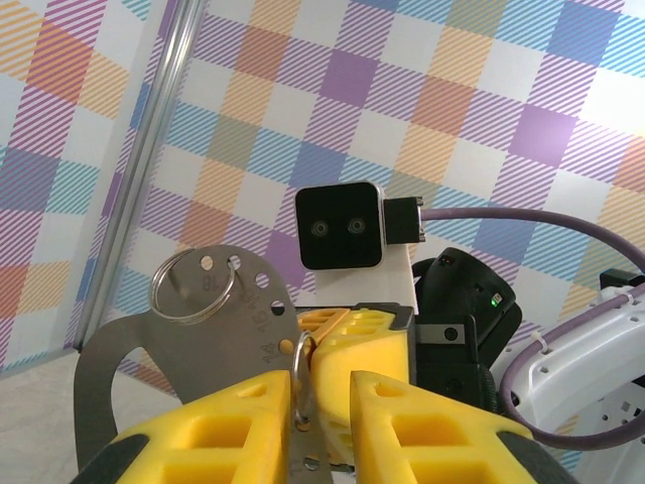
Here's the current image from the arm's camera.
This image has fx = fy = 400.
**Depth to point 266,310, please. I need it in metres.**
Close to 0.108 m.

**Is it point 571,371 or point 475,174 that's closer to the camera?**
That would be point 571,371.

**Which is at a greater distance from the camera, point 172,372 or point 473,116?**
Point 473,116, it's more distant.

